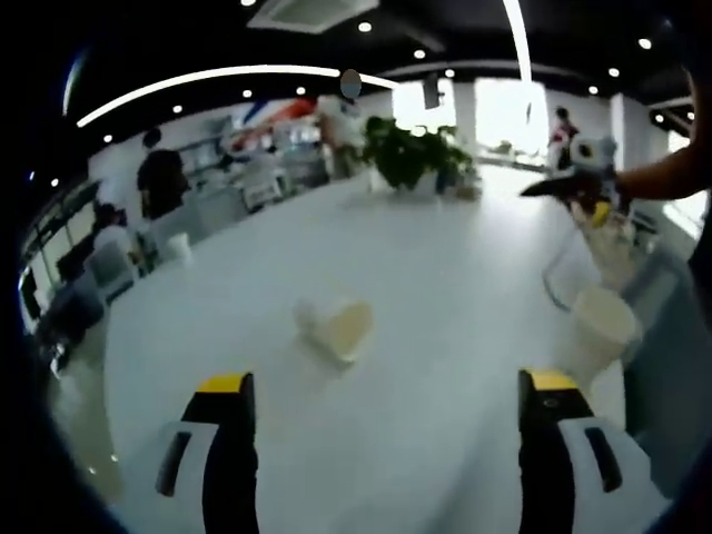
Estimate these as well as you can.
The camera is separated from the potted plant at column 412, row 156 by 26.8 inches.
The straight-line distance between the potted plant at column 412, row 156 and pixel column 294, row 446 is 29.9 inches.
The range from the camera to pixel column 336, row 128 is 54.5 inches.
